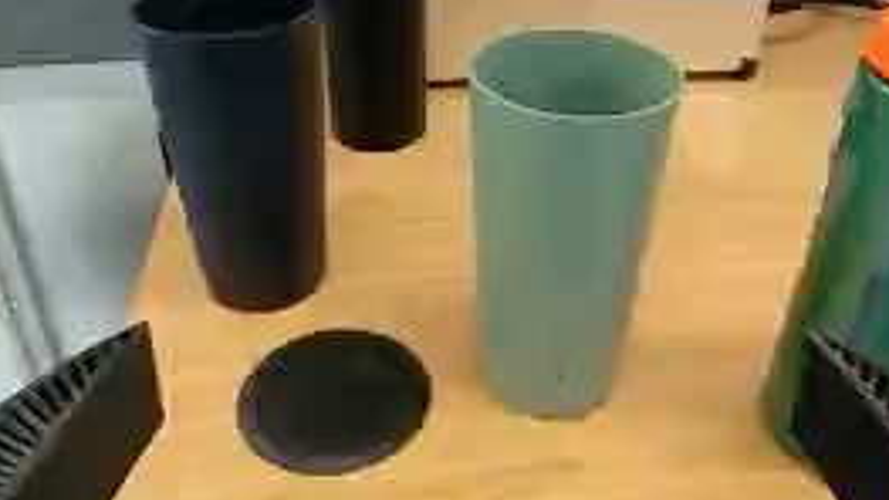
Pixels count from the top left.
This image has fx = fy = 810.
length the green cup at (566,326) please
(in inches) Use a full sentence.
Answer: At its longest, the green cup at (566,326) measures roughly 7.0 inches.
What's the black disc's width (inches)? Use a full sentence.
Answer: From the image, the width of the black disc is estimated at 3.5 inches.
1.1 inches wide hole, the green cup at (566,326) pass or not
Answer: No.
